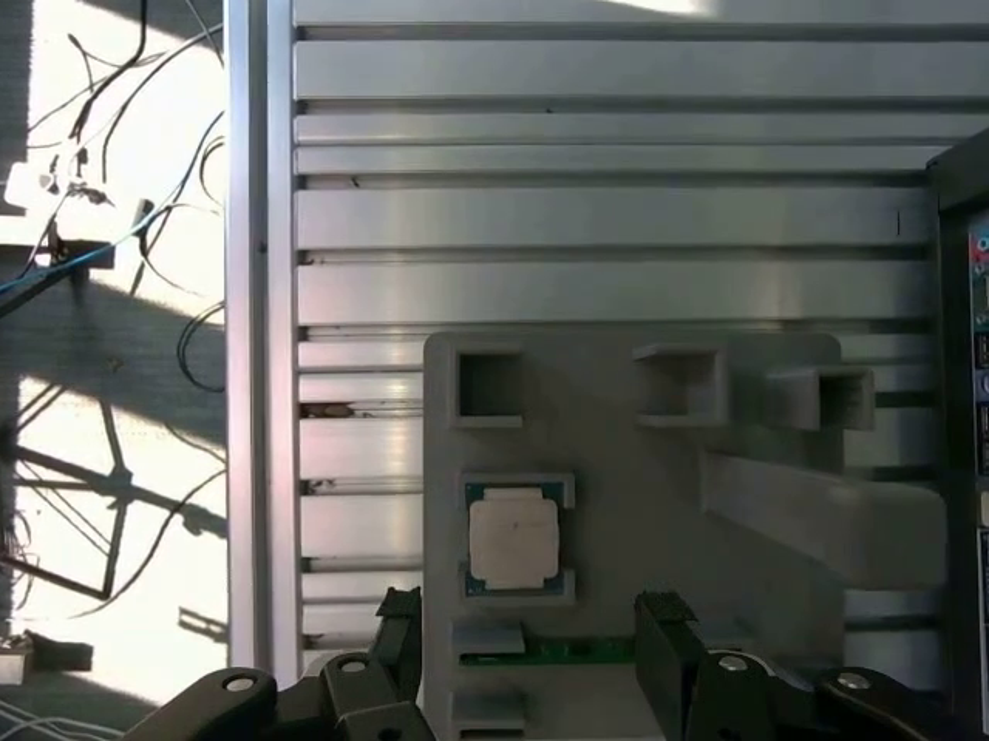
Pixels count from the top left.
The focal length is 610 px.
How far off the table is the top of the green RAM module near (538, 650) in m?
0.026 m
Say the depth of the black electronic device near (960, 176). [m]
0.293 m
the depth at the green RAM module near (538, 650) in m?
0.294 m
